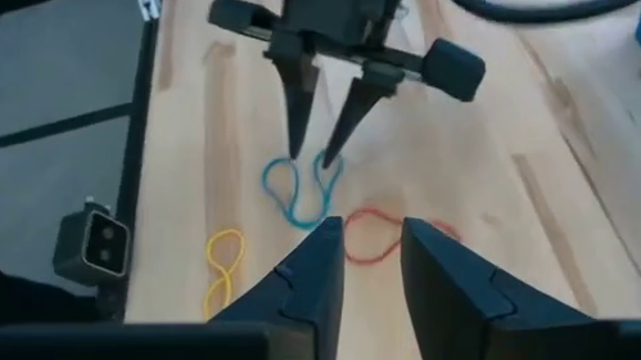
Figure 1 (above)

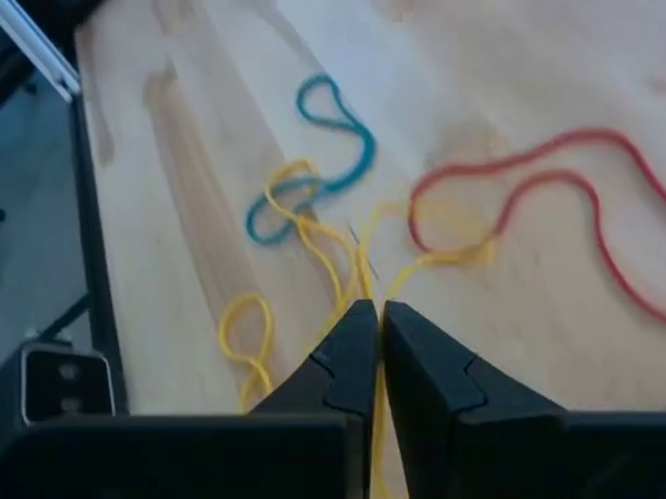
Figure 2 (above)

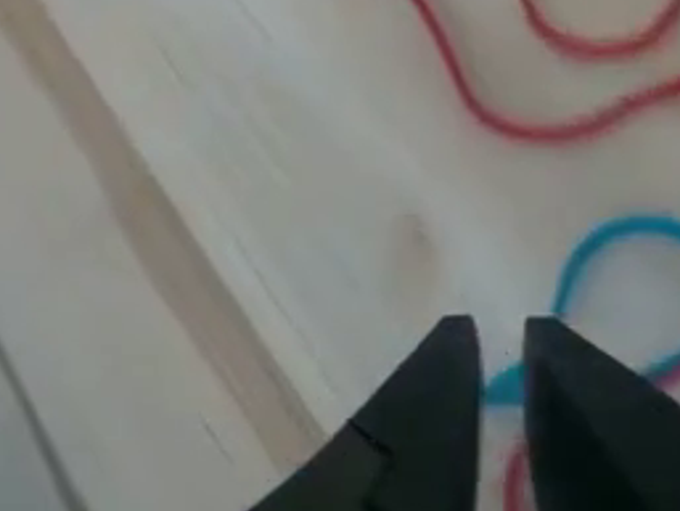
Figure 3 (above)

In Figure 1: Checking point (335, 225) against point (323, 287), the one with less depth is point (323, 287).
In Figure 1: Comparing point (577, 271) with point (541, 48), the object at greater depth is point (541, 48).
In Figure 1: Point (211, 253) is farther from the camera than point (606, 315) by 3.3 inches.
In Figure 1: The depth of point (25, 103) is 71.6 inches.
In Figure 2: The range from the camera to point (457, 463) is 2.4 inches.
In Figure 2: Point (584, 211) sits 6.4 inches from the camera.
